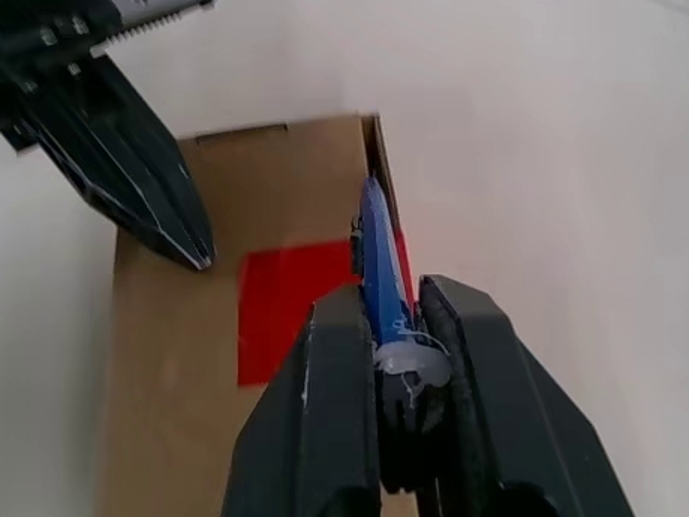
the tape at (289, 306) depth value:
19 cm
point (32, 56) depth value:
16 cm
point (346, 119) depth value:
22 cm
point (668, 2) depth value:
29 cm
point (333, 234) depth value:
20 cm
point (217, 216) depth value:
20 cm
